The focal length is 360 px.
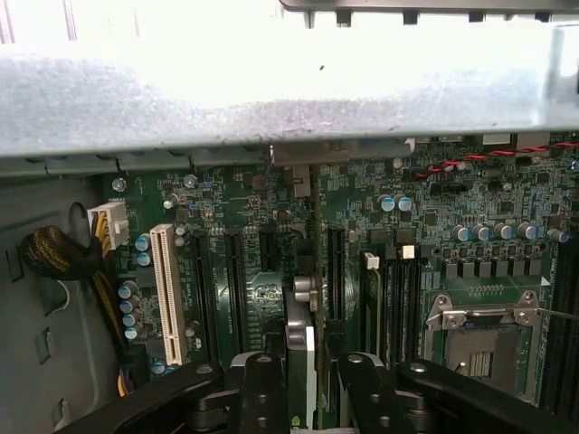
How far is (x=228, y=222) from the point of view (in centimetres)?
21.3

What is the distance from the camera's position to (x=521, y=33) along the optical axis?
55 millimetres

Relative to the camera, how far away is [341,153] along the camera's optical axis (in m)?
0.099

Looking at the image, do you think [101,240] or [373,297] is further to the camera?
[373,297]

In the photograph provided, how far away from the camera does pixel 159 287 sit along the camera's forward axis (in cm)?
20.7

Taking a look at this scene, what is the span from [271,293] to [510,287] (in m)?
0.152

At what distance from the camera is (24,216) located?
15.5 cm

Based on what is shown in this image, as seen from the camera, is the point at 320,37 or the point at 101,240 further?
the point at 101,240

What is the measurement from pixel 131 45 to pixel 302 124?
0.095 feet

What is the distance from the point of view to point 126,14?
0.667ft

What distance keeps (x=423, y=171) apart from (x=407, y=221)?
3.4 centimetres

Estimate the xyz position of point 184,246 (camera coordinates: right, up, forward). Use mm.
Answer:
(-63, -15, 215)

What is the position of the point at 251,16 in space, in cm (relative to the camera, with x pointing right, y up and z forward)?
(-2.2, 12.0, 20.7)

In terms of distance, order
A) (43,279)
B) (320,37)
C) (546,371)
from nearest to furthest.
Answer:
(320,37)
(43,279)
(546,371)

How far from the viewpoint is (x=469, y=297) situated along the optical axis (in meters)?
0.225

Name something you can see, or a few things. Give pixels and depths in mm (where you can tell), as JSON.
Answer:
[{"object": "gpu", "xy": [298, 362]}, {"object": "motherboard", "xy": [434, 236], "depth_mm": 217}, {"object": "washed-out case wall", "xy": [271, 100], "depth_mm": 57}]

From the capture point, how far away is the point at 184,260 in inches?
8.53

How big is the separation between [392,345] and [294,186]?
121 mm
